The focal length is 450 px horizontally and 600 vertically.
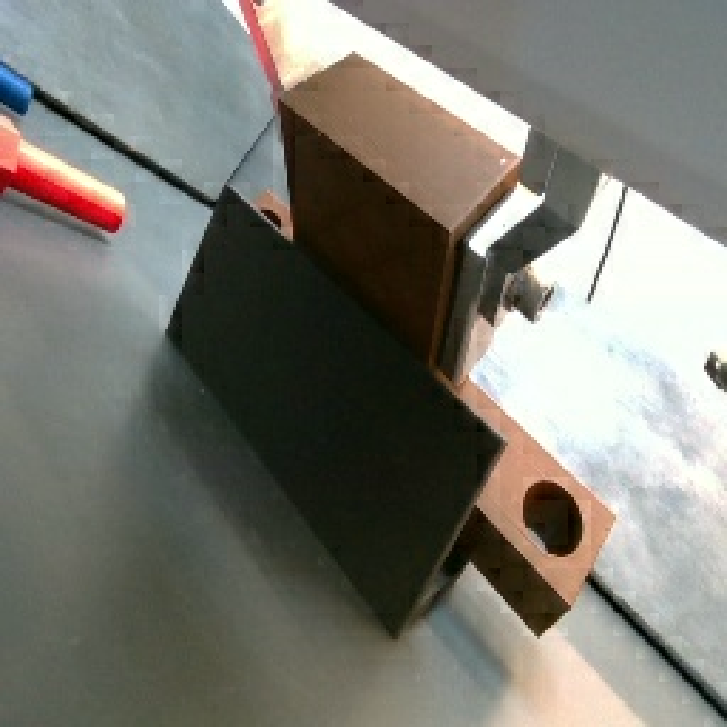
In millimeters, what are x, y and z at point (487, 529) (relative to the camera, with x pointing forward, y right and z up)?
(142, 42, -39)

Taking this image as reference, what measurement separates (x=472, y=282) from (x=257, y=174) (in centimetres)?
47.8

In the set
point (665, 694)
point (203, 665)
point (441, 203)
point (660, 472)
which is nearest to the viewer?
point (203, 665)

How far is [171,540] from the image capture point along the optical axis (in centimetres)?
9.3

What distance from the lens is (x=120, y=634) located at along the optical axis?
7.1 centimetres

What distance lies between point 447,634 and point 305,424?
2.54 inches

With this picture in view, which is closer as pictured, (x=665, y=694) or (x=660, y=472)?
(x=665, y=694)

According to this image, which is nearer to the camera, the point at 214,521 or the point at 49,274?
the point at 214,521

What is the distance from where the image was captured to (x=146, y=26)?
0.427 meters

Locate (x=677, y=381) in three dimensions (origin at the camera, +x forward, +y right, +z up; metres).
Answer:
(0.388, 0.284, -0.010)

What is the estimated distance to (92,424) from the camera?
10.4 centimetres

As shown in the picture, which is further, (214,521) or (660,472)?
(660,472)

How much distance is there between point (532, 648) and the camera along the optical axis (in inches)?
6.49

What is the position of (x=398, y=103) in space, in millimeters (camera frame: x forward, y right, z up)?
(124, 12, 55)

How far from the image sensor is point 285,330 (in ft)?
0.469

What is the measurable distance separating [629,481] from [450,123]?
303 mm

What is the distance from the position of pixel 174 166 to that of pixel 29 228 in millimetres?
313

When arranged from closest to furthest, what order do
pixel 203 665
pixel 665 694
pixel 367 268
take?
pixel 203 665 < pixel 367 268 < pixel 665 694

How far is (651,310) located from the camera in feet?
1.522

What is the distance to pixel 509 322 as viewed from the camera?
41.6cm

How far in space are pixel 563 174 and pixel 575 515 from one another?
9.3cm

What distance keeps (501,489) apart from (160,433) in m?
0.106

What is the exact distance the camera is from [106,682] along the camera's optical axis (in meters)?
0.064
